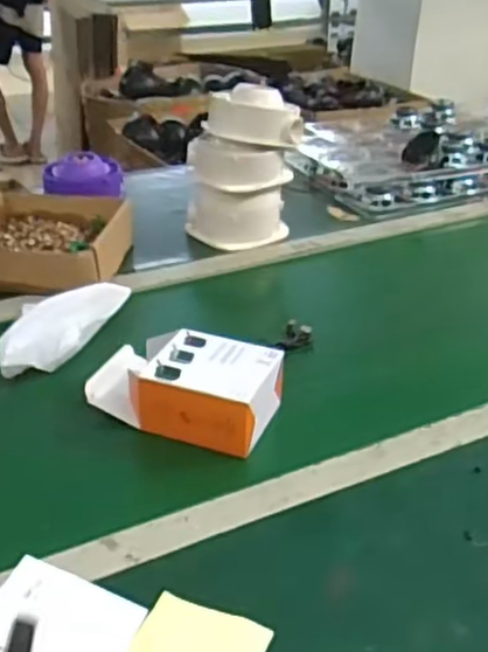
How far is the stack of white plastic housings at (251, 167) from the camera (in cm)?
108.5
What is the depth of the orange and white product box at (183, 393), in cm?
73.1
